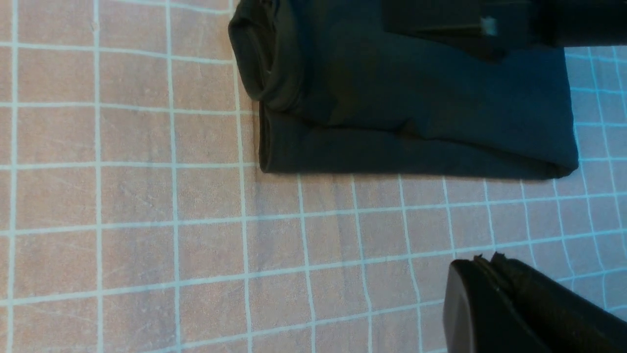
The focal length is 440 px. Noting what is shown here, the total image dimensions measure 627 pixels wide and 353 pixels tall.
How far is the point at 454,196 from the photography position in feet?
1.367

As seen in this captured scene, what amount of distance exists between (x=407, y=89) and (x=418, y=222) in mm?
117

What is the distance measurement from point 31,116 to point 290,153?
0.563 ft

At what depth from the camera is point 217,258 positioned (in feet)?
1.042

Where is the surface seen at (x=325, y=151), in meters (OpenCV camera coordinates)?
(0.008, -0.024, 0.347)

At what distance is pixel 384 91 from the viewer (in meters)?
0.365

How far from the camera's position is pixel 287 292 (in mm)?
334

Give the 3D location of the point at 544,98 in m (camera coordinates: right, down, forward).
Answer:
(0.233, -0.085, 0.452)

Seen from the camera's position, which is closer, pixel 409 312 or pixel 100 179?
pixel 100 179

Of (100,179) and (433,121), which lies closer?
(100,179)

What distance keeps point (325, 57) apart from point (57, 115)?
0.194 meters

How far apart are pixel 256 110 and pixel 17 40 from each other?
0.536 ft

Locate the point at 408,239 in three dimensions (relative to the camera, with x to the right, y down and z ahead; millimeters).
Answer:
(81, 50, 387)

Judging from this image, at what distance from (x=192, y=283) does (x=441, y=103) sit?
0.829 ft

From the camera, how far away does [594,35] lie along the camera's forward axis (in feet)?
0.769

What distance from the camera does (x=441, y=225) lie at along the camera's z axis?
40.4cm

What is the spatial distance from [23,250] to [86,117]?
9.2cm

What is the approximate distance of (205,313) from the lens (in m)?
0.307

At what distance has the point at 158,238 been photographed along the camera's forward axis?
302mm

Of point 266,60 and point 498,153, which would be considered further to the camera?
point 498,153

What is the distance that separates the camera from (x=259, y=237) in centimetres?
33.3
